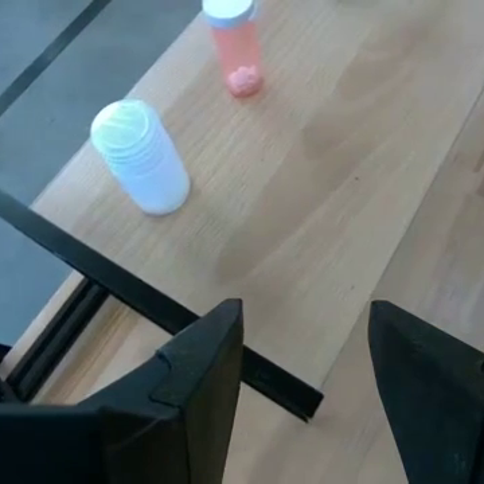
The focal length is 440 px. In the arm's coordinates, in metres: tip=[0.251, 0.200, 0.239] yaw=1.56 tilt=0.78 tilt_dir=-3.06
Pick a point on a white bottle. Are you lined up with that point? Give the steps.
White bottle: pixel (129, 136)
Where the gripper would land if it went straight down: (318, 377)
Offset right in the image ≈ -0.081 m
Offset up in the image ≈ 0.100 m
Image right, in the arm's axes = (cos(yaw), sin(yaw)) = (cos(1.56), sin(1.56)) = (0.011, 1.000)
Image up, in the arm's axes = (-sin(yaw), cos(yaw)) = (-1.000, 0.011)
Move = offset right * image right + offset up * image up = -0.081 * (0.011, 1.000) + 0.100 * (-1.000, 0.011) = (-0.101, -0.080) m
Goal = tip + move = (0.251, 0.200) + (-0.101, -0.080) = (0.150, 0.120) m
Length of the move = sqrt((-0.101)^2 + (-0.080)^2) = 0.129 m
Lined up (within 0.02 m)? 0.129 >= 0.02, so no
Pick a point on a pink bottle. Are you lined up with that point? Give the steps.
Pink bottle: pixel (242, 61)
Where the gripper would land if it went straight down: (318, 377)
Offset right in the image ≈ -0.036 m
Offset up in the image ≈ 0.174 m
Image right, in the arm's axes = (cos(yaw), sin(yaw)) = (cos(1.56), sin(1.56)) = (0.011, 1.000)
Image up, in the arm's axes = (-sin(yaw), cos(yaw)) = (-1.000, 0.011)
Move = offset right * image right + offset up * image up = -0.036 * (0.011, 1.000) + 0.174 * (-1.000, 0.011) = (-0.174, -0.034) m
Goal = tip + move = (0.251, 0.200) + (-0.174, -0.034) = (0.077, 0.166) m
Length of the move = sqrt((-0.174)^2 + (-0.034)^2) = 0.177 m
Lined up (within 0.02 m)? 0.177 >= 0.02, so no
